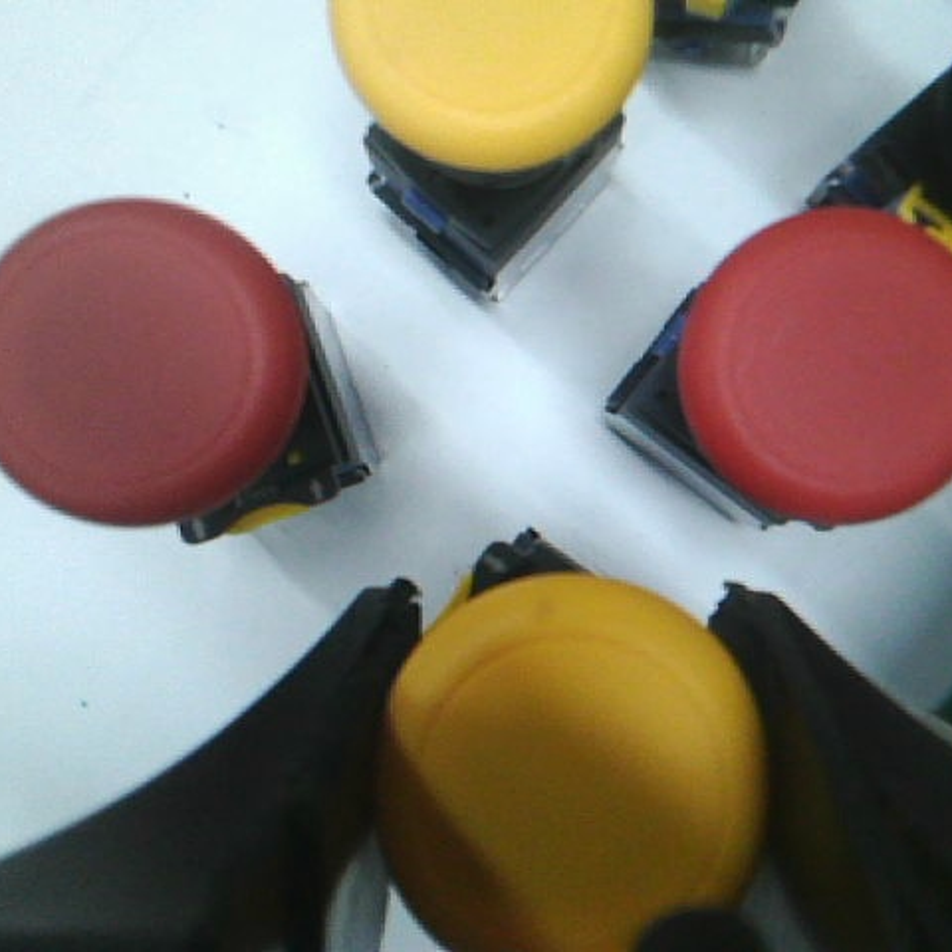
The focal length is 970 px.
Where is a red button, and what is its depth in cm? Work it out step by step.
Location: (137, 342)
Opposite edges: (135, 201), (135, 522)
Apparent span = 522 - 201 = 321 px
Real span ≈ 3.7 cm
Distance = focal length * real span / apparent span = 970 * 3.7 / 321 = 11.2 cm
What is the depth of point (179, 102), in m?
0.188
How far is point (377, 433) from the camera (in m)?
0.186
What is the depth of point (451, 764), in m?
0.094
